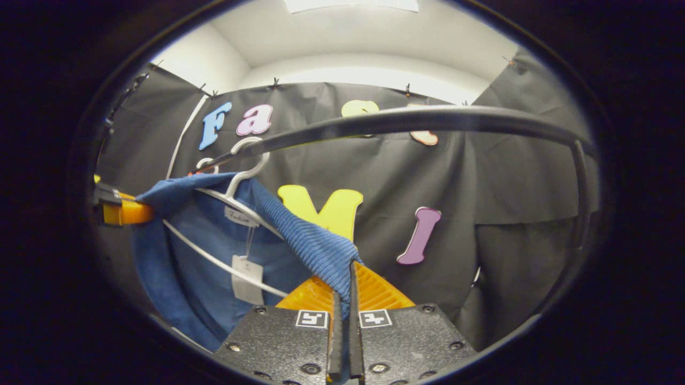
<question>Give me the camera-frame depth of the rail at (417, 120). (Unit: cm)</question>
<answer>8.2</answer>
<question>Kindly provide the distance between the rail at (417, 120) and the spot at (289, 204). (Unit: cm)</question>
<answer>65.3</answer>
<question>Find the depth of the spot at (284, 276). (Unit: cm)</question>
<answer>14.8</answer>
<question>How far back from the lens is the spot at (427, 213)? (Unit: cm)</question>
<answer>65.5</answer>
